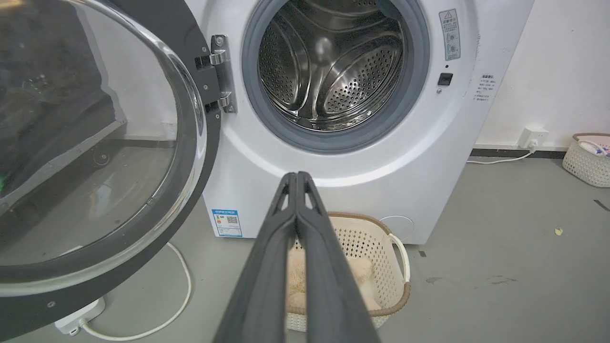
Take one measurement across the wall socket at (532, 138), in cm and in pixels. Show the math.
Actual size ≈ 10.6 cm
Edges: (527, 149), (539, 127)
Size in the image = sqrt((539 - 527)^2 + (149 - 127)^2) = 25 px
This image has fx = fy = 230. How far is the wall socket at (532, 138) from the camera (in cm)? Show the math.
Depth = focal length * actual size / size in the image = 230 * 10.6 / 25 = 97.5 cm
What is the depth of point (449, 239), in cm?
71.0
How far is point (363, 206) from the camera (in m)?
0.579
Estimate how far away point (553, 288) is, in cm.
56.8
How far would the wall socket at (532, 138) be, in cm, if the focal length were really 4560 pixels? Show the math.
Depth = focal length * actual size / size in the image = 4560 * 10.6 / 25 = 1933.4 cm
